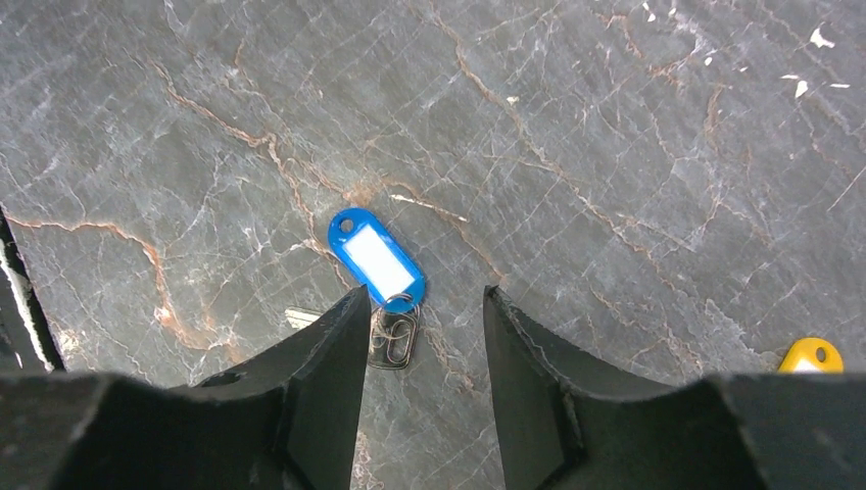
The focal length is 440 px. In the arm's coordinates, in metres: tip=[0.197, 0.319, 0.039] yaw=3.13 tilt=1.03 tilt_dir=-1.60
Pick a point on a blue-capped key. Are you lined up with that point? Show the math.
Blue-capped key: at (365, 247)
Spot straight below the gripper: (424, 297)
Error right in the image ≈ -0.023 m
Error up in the image ≈ 0.020 m
Image right, in the arm's axes = (cos(yaw), sin(yaw)) = (cos(3.13), sin(3.13)) = (-1.000, 0.012)
Image up, in the arm's axes = (-sin(yaw), cos(yaw)) = (-0.012, -1.000)
Move = error right × image right + error up × image up = -0.023 × (-1.000, 0.012) + 0.020 × (-0.012, -1.000) = (0.023, -0.020) m
Target = tip + move = (0.197, 0.319) + (0.023, -0.020) = (0.220, 0.299) m
Distance to move = √(0.023² + (-0.020)²) = 0.030 m
Lined up (within 0.02 m)? 0.030 ≥ 0.02, so no
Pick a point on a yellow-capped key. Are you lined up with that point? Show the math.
Yellow-capped key: at (813, 356)
Spot straight below the gripper: (424, 297)
Error right in the image ≈ 0.157 m
Error up in the image ≈ -0.024 m
Image right, in the arm's axes = (cos(yaw), sin(yaw)) = (cos(3.13), sin(3.13)) = (-1.000, 0.012)
Image up, in the arm's axes = (-sin(yaw), cos(yaw)) = (-0.012, -1.000)
Move = error right × image right + error up × image up = 0.157 × (-1.000, 0.012) + (-0.024) × (-0.012, -1.000) = (-0.157, 0.026) m
Target = tip + move = (0.197, 0.319) + (-0.157, 0.026) = (0.040, 0.345) m
Distance to move = √((-0.157)² + 0.026²) = 0.159 m
Lined up (within 0.02 m)? 0.159 ≥ 0.02, so no
